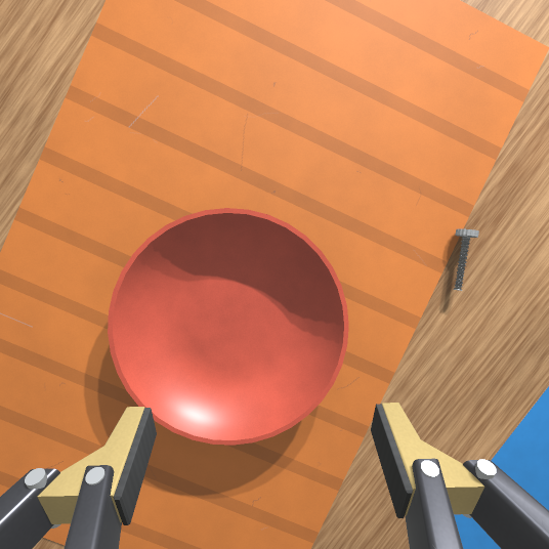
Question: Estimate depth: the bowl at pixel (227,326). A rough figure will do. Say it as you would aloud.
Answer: twenty-five centimetres

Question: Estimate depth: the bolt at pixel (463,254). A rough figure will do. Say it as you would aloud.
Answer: twenty-five centimetres

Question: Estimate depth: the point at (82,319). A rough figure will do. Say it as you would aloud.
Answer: twenty-five centimetres

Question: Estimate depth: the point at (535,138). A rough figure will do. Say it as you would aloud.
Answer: twenty-six centimetres

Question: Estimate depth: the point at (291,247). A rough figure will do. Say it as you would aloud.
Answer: twenty-four centimetres

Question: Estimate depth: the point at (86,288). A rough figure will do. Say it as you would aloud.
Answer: twenty-five centimetres

